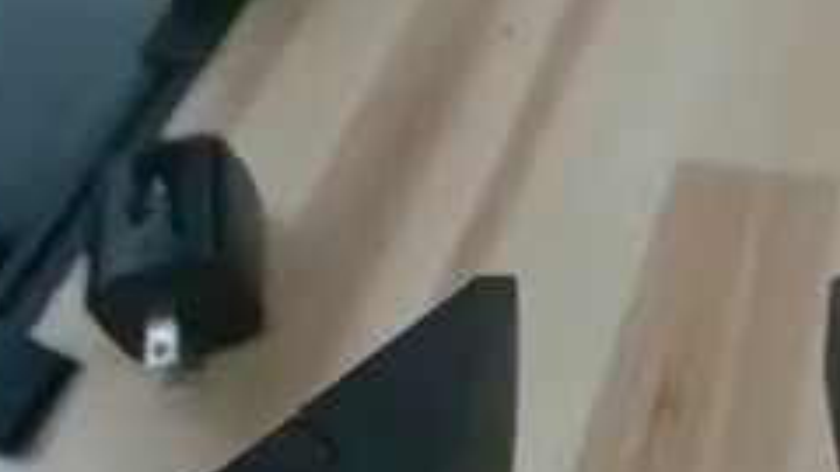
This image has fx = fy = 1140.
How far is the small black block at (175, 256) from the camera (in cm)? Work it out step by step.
Physical size ≈ 5.1 cm
Opposite edges: (175, 138), (175, 365)
Apparent size = 365 − 138 = 227 px
Distance from the camera = focal length × physical size / apparent size = 1140 × 5.1 / 227 = 25.6 cm
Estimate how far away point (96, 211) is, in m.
0.253
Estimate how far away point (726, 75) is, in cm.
27.8
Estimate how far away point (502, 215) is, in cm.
26.6
